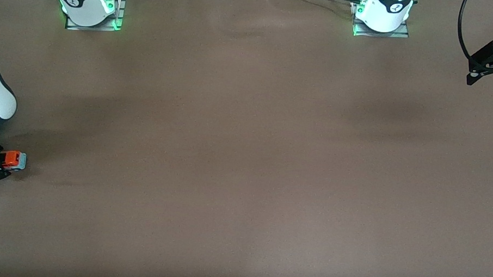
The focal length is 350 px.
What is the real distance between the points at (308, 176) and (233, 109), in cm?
32.0
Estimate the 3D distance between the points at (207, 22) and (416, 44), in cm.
72.9
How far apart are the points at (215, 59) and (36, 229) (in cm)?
76.4
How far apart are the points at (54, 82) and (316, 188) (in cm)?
92.0
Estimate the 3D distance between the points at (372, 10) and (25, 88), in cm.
119.4
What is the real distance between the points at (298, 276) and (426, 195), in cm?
46.2
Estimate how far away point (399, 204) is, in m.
1.053
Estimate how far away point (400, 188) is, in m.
1.071
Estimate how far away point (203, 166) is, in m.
1.092
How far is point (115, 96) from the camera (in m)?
1.169
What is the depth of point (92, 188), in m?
1.070
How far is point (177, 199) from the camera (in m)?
1.058
